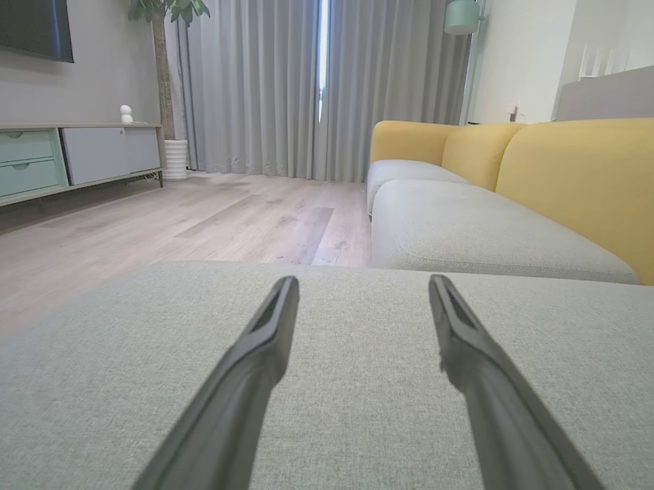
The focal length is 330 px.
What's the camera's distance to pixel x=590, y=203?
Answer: about 87.6cm
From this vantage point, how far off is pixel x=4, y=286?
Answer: about 119.6cm
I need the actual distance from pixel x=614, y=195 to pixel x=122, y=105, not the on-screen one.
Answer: about 328.7cm
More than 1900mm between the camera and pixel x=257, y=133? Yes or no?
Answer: yes
